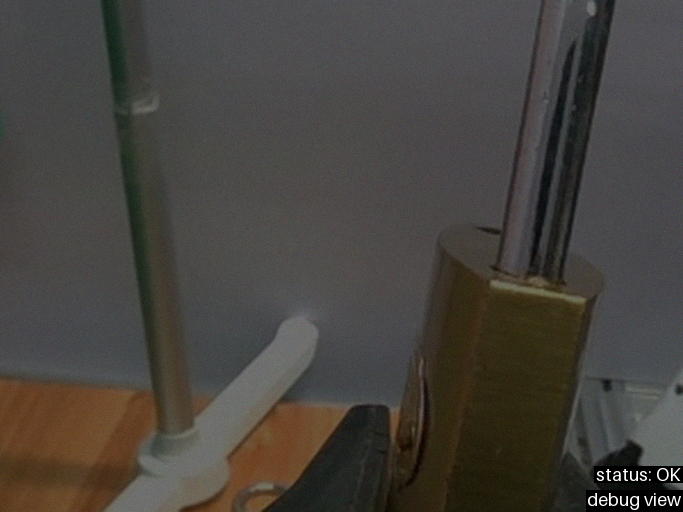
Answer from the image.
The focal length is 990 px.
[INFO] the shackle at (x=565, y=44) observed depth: 10 cm
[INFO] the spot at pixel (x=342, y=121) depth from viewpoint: 73 cm
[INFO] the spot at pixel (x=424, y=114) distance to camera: 72 cm
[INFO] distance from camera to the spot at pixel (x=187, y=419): 64 cm
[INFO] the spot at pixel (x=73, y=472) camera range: 67 cm
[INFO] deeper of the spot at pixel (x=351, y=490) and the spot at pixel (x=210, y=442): the spot at pixel (x=210, y=442)
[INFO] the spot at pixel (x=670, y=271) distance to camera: 76 cm
